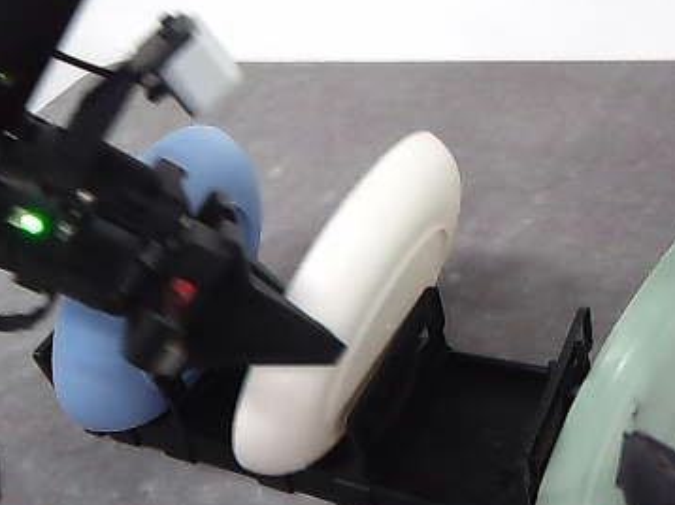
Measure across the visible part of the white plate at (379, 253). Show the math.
Actual span ≈ 18.3 cm
Opposite edges: (248, 467), (444, 148)
Apparent span = √((444 - 248)² + (467 - 148)²) = 374 px
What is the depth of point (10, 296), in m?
0.767
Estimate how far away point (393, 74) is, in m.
0.871
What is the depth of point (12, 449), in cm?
60.7
